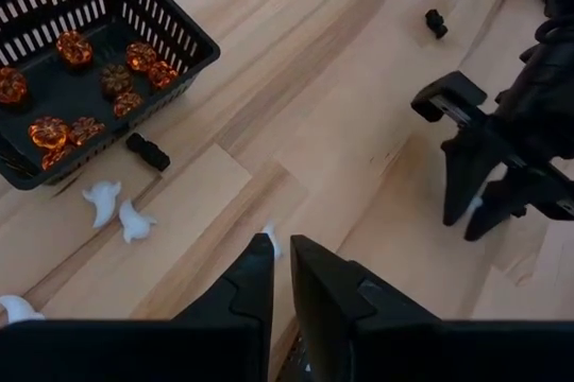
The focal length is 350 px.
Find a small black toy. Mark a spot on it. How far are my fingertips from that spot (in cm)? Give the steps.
Where the fingertips would meet: at (289, 254), depth ≈ 11.0 cm
Small black toy: at (142, 146), depth ≈ 24.9 cm
Forward = object depth - fingertip depth = 24.9 - 11.0 = 13.9 cm
Right of the fingertips ≈ -9.3 cm
Down from the fingertips ≈ -5.3 cm
Straight-line distance = √(forward² + right² + down²) = √(13.9² + (-9.3)² + (-5.3)²) = 17.5 cm
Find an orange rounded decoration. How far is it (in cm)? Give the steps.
Location: (7, 86)
Opposite edges: (7, 67), (7, 103)
Size in the image = 103 - 67 = 36 px
Physical size ≈ 2.5 cm
Depth = focal length × physical size / size in the image = 350 × 2.5 / 36 = 24.3 cm
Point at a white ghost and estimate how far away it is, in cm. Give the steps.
Location: (102, 194)
Opposite edges: (99, 183), (111, 217)
Size in the image = √((111 - 99)² + (217 - 183)²) = 36 px
Physical size ≈ 2.5 cm
Depth = focal length × physical size / size in the image = 350 × 2.5 / 36 = 24.3 cm
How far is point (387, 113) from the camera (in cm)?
35.1
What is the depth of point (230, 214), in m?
0.267
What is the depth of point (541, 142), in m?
0.276
